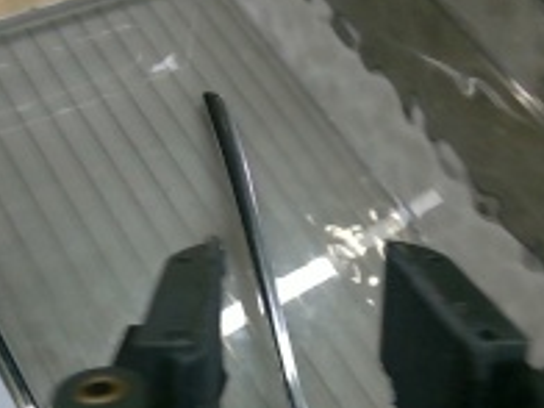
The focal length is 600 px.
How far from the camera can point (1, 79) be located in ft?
0.754

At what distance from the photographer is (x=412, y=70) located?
275 mm

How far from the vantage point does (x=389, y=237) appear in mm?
230

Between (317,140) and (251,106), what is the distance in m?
0.030

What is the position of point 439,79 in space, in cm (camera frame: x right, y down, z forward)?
(7.5, -5.5, 27.7)

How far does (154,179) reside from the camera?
222 mm

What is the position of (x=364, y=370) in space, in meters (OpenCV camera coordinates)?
(0.031, 0.057, 0.201)

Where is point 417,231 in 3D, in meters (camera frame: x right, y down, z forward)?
(0.056, 0.011, 0.234)

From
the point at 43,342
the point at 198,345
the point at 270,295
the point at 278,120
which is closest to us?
the point at 198,345

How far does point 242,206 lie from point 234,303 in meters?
0.038

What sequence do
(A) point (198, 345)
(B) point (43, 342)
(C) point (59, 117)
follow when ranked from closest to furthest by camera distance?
(A) point (198, 345) → (B) point (43, 342) → (C) point (59, 117)

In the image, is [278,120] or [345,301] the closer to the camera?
[345,301]

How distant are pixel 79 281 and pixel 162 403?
0.131 m

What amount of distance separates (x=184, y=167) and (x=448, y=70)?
133mm

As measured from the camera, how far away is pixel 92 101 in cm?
23.4

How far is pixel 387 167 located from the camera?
0.805 feet

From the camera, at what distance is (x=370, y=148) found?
24.8cm

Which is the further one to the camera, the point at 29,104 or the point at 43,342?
the point at 29,104

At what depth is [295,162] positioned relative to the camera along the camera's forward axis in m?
0.239

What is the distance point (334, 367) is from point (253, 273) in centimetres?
4.2

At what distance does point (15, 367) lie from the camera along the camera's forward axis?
17.9cm
